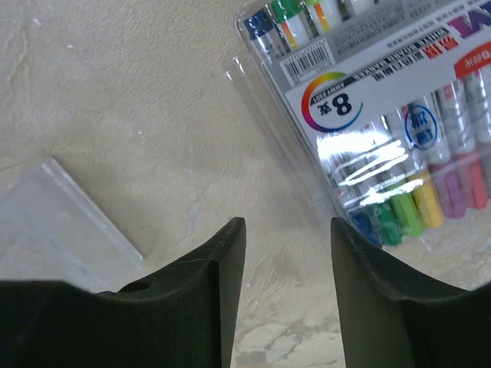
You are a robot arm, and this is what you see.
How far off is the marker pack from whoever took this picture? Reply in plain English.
Depth: 133 millimeters.
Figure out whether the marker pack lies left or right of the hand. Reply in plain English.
I'd say right.
